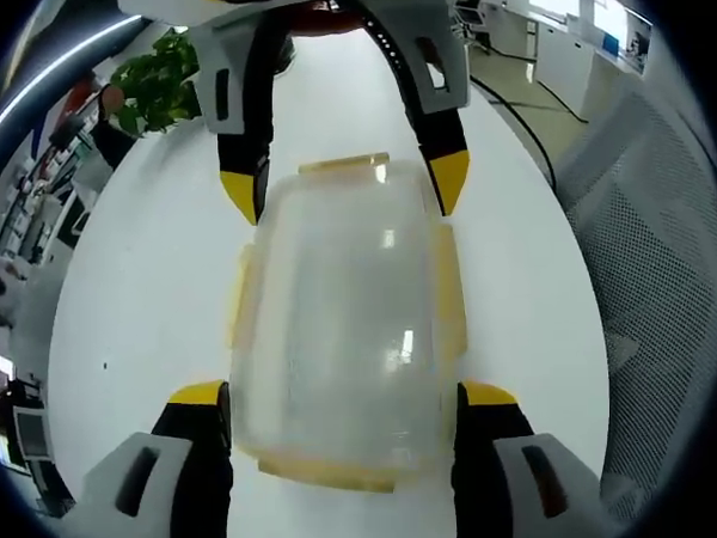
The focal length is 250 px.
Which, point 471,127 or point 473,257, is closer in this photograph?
point 473,257

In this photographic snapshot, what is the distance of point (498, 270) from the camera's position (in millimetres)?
175

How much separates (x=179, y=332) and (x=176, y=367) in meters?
0.038

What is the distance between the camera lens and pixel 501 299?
16.5 centimetres

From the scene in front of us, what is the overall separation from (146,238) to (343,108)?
1.245 feet

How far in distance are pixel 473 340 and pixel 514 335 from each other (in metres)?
0.032

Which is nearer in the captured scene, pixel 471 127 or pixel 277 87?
pixel 471 127

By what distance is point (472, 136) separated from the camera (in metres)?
0.242

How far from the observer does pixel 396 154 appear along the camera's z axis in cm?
24.9

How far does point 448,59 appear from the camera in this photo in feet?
0.237

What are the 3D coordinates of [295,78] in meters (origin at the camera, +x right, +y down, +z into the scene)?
(-0.140, -0.430, 0.440)

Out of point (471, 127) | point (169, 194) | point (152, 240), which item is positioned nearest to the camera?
point (471, 127)

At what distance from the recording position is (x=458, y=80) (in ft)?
0.262

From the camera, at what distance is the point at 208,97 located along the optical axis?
8.3cm

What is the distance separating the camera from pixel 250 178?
122 mm

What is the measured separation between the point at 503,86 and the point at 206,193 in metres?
2.542

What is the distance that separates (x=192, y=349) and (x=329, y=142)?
0.914ft

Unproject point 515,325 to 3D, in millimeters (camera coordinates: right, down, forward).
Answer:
(114, 41, 154)

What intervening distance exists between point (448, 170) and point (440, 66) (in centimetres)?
5.5

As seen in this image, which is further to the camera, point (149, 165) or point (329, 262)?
point (149, 165)

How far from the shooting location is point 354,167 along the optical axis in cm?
18.5

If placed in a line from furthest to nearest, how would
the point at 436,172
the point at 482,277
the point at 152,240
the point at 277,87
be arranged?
the point at 277,87 > the point at 152,240 > the point at 482,277 > the point at 436,172

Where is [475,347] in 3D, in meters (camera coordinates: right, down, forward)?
(0.081, 0.054, 0.156)
